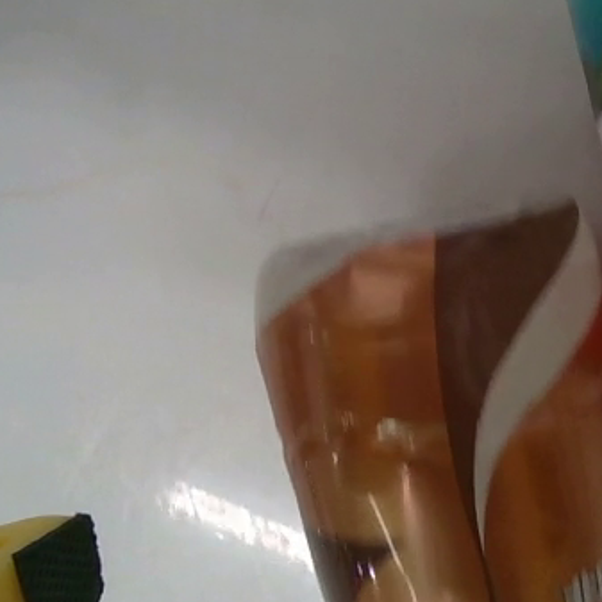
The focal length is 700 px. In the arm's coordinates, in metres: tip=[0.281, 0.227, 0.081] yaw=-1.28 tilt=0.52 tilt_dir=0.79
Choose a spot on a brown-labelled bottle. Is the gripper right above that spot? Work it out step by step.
Brown-labelled bottle: at (440, 465)
Going straight down, the gripper lands at: (419, 541)
Gap right in the image ≈ 0.002 m
Gap up in the image ≈ 0.012 m
Image right, in the arm's axes = (cos(yaw), sin(yaw)) = (cos(-1.28), sin(-1.28)) = (0.287, -0.958)
Image up, in the arm's axes = (-sin(yaw), cos(yaw)) = (0.958, 0.287)
Move = gap right × image right + gap up × image up = 0.002 × (0.287, -0.958) + 0.012 × (0.958, 0.287) = (0.012, 0.002) m
New position = tip + move = (0.281, 0.227) + (0.012, 0.002) = (0.293, 0.229) m
Length of the move = √(0.012² + 0.002²) = 0.012 m
Lined up (within 0.02 m)? 0.012 < 0.02, so yes
